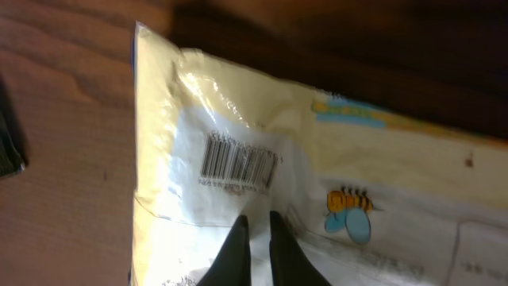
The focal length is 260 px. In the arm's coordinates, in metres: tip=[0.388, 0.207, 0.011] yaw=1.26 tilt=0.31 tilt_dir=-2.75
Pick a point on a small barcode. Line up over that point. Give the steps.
Small barcode: pixel (239, 162)
Going straight down, the gripper lands at: (251, 236)
Offset right in the image ≈ -0.005 m
Offset up in the image ≈ 0.028 m
Image right, in the arm's axes = (cos(yaw), sin(yaw)) = (cos(1.26), sin(1.26)) = (0.306, 0.952)
Image up, in the arm's axes = (-sin(yaw), cos(yaw)) = (-0.952, 0.306)
Move = offset right * image right + offset up * image up = -0.005 * (0.306, 0.952) + 0.028 * (-0.952, 0.306) = (-0.028, 0.004) m
Target = tip + move = (0.388, 0.207) + (-0.028, 0.004) = (0.360, 0.211) m
Length of the move = sqrt((-0.028)^2 + 0.004^2) = 0.028 m
Lined up before moving (within 0.02 m)? 0.028 >= 0.02, so no
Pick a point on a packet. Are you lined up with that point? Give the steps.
Packet: pixel (383, 183)
Going straight down, the gripper lands at: (251, 236)
Offset right in the image ≈ 0.048 m
Offset up in the image ≈ 0.018 m
Image right, in the arm's axes = (cos(yaw), sin(yaw)) = (cos(1.26), sin(1.26)) = (0.306, 0.952)
Image up, in the arm's axes = (-sin(yaw), cos(yaw)) = (-0.952, 0.306)
Move = offset right * image right + offset up * image up = 0.048 * (0.306, 0.952) + 0.018 * (-0.952, 0.306) = (-0.002, 0.051) m
Target = tip + move = (0.388, 0.207) + (-0.002, 0.051) = (0.386, 0.258) m
Length of the move = sqrt((-0.002)^2 + 0.051^2) = 0.051 m
Lined up (within 0.02 m)? 0.051 >= 0.02, so no
